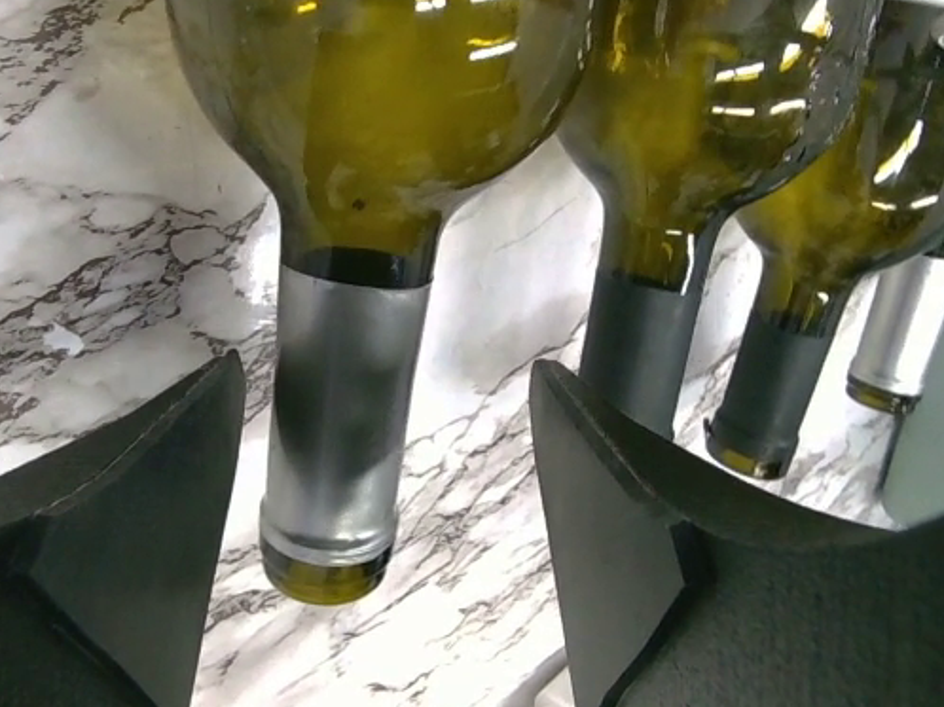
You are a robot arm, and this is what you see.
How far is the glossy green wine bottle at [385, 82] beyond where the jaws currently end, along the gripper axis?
0.9 cm
